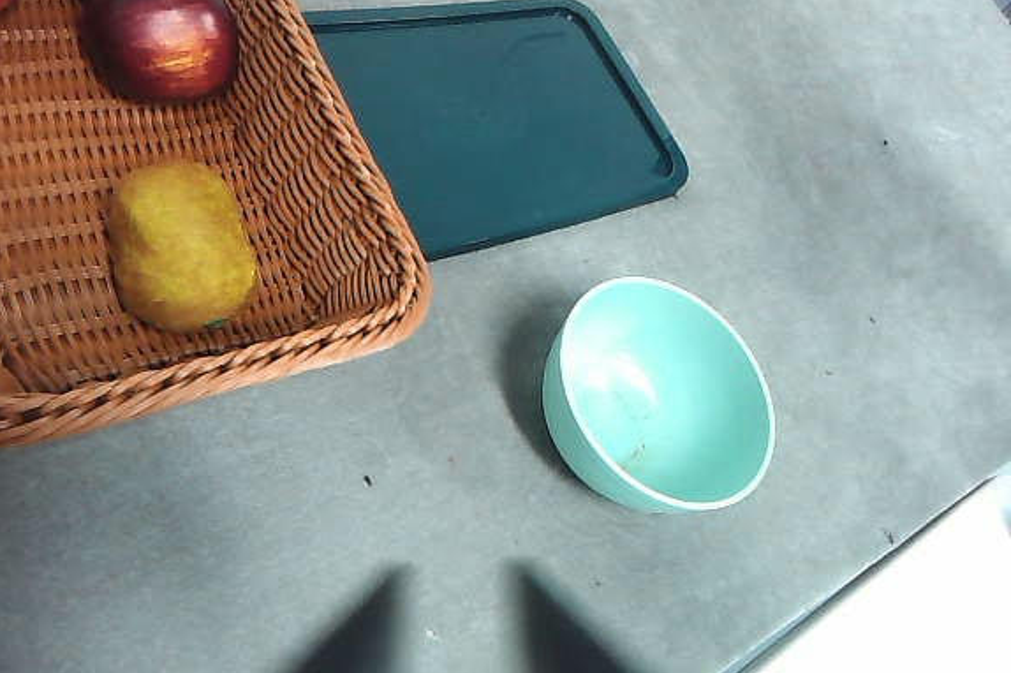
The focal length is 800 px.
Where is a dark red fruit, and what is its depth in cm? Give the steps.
Location: (164, 34)
Opposite edges: (83, 36), (236, 36)
Size in pixels = 236 - 83 = 153 px
Real size ≈ 6.8 cm
Distance = focal length * real size / size in pixels = 800 * 6.8 / 153 = 35.6 cm
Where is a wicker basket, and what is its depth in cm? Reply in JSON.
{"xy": [344, 302], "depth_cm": 35.8}
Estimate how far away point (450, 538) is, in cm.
36.4
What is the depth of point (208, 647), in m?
0.31
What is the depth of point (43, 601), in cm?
29.0
